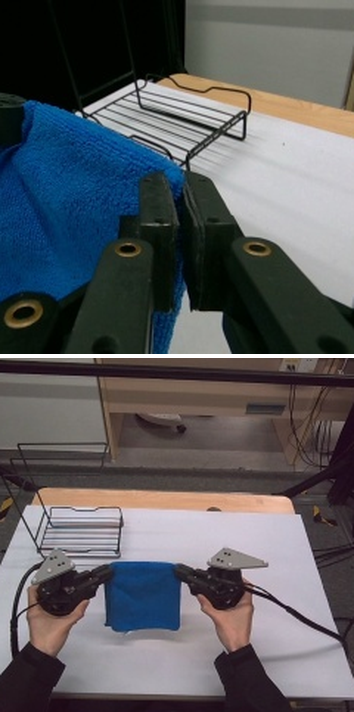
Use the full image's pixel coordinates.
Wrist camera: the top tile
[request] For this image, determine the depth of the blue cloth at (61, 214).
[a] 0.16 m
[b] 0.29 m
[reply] a
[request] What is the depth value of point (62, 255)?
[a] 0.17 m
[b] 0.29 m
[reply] a
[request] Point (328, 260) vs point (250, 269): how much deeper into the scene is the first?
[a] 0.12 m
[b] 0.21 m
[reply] b
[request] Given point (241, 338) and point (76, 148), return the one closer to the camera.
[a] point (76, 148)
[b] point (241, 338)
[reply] b
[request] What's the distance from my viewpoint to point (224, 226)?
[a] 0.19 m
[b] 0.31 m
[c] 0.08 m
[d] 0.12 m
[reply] c
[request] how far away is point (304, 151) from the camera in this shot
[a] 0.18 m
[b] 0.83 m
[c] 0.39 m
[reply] c
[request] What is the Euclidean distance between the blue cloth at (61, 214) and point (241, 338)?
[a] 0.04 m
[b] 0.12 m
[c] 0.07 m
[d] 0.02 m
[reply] b
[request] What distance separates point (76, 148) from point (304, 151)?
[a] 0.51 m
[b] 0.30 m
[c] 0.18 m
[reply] b
